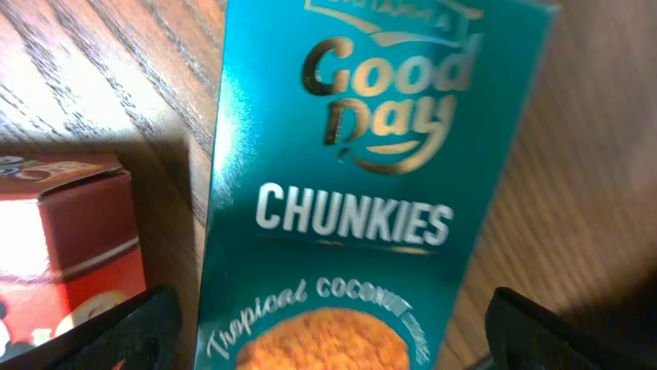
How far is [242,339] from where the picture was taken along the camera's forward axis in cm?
9.4

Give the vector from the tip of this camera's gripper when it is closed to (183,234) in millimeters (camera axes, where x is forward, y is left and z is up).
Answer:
(31, 55, 15)

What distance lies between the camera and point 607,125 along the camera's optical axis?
0.471ft

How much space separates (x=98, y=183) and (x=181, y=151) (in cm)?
3.2

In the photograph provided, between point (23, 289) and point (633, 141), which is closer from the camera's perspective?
point (23, 289)

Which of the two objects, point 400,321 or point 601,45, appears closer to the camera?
point 400,321

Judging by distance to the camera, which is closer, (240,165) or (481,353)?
(240,165)

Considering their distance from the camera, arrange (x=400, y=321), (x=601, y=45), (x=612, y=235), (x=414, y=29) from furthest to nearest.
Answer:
(x=612, y=235)
(x=601, y=45)
(x=400, y=321)
(x=414, y=29)

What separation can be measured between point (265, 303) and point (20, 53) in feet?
0.35

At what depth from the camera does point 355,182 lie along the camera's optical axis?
0.280 feet

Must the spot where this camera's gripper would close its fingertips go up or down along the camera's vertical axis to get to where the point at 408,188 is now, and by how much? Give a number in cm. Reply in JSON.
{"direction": "up", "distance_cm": 3.3}

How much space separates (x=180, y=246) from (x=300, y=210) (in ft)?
0.22

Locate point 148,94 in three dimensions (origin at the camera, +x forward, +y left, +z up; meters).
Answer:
(0.109, 0.060, 0.030)

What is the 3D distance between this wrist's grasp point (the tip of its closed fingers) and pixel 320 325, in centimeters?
0.7

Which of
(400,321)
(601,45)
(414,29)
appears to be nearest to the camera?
(414,29)

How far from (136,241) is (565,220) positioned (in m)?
0.18

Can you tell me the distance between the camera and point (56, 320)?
0.279 ft

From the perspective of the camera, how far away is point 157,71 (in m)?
0.11

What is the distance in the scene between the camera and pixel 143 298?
0.08 meters

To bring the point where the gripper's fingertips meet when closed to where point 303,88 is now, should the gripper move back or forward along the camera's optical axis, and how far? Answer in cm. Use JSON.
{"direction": "back", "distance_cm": 1.8}

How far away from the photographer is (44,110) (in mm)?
106

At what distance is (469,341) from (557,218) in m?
0.07

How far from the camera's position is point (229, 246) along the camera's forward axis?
8.6cm

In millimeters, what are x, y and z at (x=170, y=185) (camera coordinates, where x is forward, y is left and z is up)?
(119, 57, 0)

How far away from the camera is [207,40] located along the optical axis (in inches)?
4.24

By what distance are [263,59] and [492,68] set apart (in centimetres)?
5.6

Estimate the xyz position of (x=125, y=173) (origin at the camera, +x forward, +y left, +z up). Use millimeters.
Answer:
(97, 60, 4)
